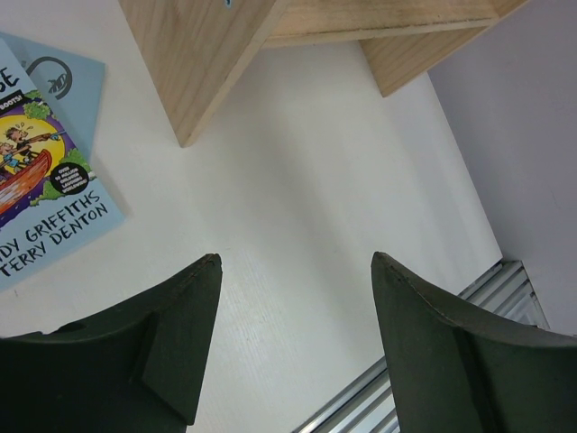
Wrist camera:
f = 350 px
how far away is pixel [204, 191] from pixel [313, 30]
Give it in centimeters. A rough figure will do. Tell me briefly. A string stretched from pixel [313, 30] to pixel [204, 191] would measure 23 cm.
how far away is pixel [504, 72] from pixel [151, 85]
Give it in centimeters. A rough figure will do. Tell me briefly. A string stretched from pixel [151, 85] to pixel [504, 72] would measure 62 cm.
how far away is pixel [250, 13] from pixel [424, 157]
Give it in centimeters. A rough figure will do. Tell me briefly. A string stretched from pixel [424, 157] to pixel [250, 13] would measure 50 cm.
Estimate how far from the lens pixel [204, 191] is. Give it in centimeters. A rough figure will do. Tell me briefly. Pixel [204, 191] appears at a camera distance of 43 cm.
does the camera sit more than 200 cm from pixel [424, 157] Nope
